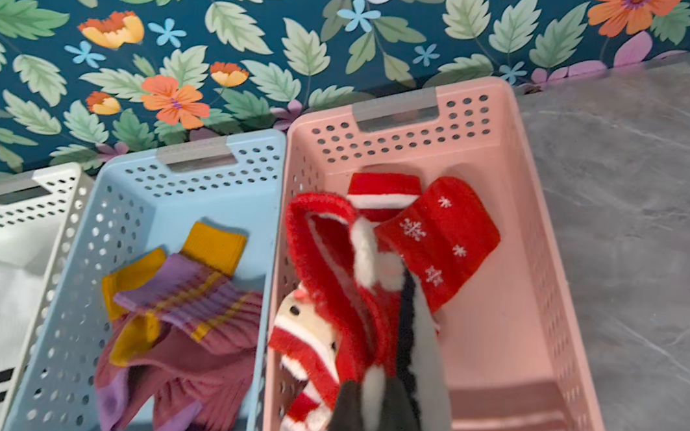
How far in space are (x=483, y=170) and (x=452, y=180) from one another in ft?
0.136

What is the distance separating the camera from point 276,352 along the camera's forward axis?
336mm

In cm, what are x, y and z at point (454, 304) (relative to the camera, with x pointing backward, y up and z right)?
(-39.1, -7.0, 9.7)

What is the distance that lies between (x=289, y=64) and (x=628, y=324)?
37.9 centimetres

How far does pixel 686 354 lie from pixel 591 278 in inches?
3.04

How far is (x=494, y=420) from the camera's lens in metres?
0.350

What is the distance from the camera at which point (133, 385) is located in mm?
381

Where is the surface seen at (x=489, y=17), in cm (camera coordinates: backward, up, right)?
(-40.7, 18.3, 14.4)

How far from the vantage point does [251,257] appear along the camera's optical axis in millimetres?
465

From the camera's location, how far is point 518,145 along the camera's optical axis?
361 millimetres

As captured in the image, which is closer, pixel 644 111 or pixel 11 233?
pixel 644 111

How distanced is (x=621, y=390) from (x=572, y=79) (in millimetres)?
299

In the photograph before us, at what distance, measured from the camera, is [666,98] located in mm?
413

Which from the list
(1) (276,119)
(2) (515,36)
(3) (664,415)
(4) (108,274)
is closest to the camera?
(3) (664,415)

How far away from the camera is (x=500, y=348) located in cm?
36.9

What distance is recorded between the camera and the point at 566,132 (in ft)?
1.411

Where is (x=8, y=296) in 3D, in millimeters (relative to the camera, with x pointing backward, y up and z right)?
(-466, -72, -339)

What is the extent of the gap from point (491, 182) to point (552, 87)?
0.142 m

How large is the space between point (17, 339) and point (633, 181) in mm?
610

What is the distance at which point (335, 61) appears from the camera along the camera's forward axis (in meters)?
0.451

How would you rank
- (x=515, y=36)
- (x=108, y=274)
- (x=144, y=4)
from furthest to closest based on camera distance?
(x=108, y=274), (x=515, y=36), (x=144, y=4)

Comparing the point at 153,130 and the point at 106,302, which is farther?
the point at 153,130

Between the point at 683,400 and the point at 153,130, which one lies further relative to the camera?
the point at 153,130
